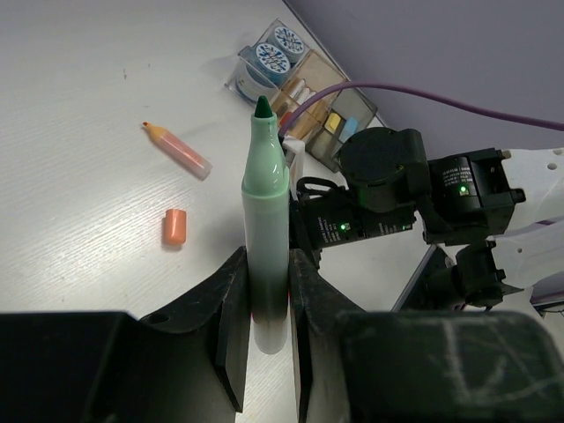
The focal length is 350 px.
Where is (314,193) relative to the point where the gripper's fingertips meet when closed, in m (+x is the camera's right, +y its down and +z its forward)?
(0.038, -0.041, 0.227)

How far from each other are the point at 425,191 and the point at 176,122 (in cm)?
34.2

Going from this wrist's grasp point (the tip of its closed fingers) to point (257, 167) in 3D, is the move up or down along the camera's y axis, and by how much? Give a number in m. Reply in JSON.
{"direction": "up", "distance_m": 0.030}

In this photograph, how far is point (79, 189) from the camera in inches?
14.64

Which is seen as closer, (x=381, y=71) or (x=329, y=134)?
(x=329, y=134)

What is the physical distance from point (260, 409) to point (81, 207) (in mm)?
290

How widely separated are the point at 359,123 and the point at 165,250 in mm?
436

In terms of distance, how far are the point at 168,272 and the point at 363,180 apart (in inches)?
9.40

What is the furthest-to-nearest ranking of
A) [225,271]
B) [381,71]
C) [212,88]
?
[381,71] → [212,88] → [225,271]

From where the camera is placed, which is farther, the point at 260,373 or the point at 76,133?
the point at 76,133

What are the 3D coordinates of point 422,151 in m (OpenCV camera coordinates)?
(0.112, -0.053, 0.278)

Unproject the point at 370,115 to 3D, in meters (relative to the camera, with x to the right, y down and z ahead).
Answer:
(0.160, -0.187, 0.638)

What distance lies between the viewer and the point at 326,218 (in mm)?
354

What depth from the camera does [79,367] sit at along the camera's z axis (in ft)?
0.105

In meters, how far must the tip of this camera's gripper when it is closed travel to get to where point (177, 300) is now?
0.069

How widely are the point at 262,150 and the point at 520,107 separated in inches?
28.79

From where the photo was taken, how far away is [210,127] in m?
0.502

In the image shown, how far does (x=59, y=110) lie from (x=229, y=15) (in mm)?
380

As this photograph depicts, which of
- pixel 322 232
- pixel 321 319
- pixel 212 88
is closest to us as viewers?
pixel 321 319

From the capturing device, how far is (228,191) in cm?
47.2

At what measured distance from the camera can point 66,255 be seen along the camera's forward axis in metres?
0.340

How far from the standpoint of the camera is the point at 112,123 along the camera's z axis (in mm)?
424

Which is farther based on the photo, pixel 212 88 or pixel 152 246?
pixel 212 88

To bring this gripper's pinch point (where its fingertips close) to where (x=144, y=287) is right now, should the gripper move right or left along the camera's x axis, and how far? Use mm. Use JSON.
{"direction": "left", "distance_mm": 143}

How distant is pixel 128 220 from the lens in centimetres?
38.5

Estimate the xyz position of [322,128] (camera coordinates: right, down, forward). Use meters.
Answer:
(0.060, -0.138, 0.540)

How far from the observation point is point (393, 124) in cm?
79.9
